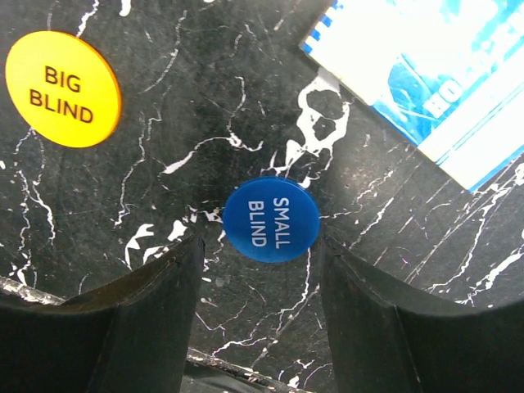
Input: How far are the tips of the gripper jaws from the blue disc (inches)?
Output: 0.7in.
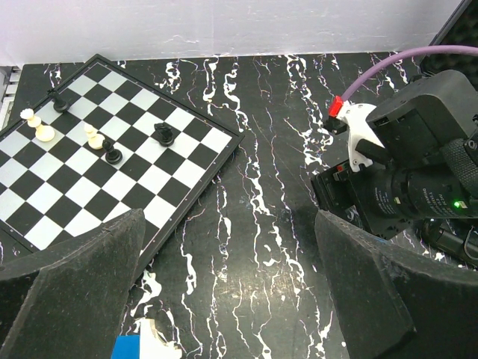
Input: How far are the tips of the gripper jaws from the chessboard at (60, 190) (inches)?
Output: 14.0in.
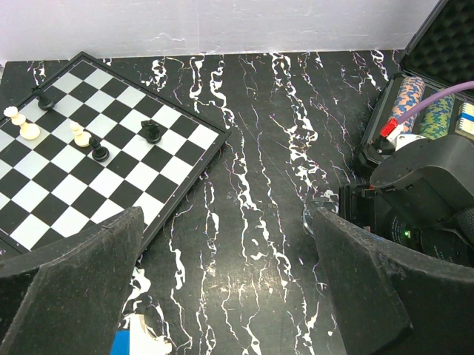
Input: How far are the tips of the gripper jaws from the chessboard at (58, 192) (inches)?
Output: 13.7in.
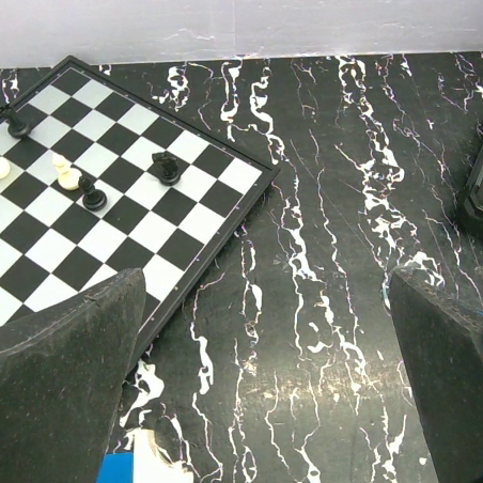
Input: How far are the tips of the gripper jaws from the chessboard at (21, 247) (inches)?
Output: 14.2in.
